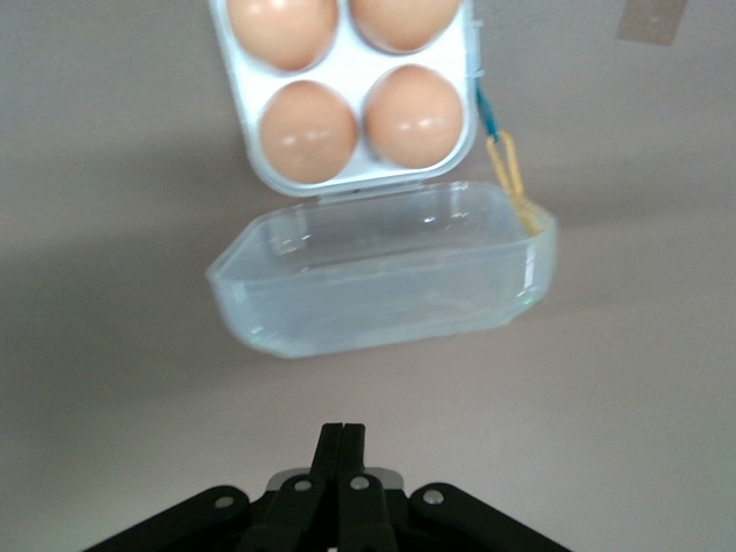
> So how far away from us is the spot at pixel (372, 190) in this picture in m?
0.231
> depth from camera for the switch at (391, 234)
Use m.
switch not found
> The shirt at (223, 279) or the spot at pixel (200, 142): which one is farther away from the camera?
shirt not visible
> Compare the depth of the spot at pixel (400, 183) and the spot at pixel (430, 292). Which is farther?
spot at pixel (400, 183)
